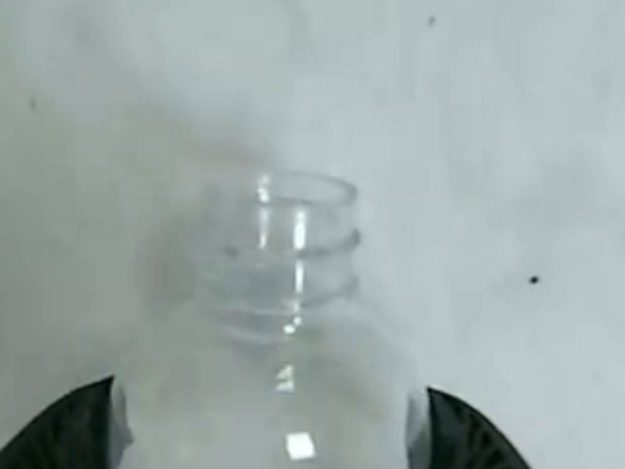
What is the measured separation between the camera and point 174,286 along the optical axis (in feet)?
0.42

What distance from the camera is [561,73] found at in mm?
122

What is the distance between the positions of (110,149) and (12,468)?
4.6 cm

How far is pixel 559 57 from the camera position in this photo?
0.12 m

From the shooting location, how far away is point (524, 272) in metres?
0.13

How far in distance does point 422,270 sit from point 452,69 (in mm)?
28

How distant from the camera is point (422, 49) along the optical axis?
0.12m

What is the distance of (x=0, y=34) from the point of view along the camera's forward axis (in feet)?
0.40

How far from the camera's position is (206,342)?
129mm

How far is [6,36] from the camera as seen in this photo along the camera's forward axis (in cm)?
12.1

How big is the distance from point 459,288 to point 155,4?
58 mm

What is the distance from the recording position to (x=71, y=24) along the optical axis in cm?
12.0

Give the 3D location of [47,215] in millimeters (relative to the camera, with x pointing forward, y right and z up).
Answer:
(128, -39, 3)

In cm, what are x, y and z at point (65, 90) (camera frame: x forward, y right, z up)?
(12.2, -3.4, 2.0)

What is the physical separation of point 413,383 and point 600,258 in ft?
0.11

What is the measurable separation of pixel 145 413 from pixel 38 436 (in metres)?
0.02

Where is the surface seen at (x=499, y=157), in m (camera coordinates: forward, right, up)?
(0.125, 0.026, 0.011)
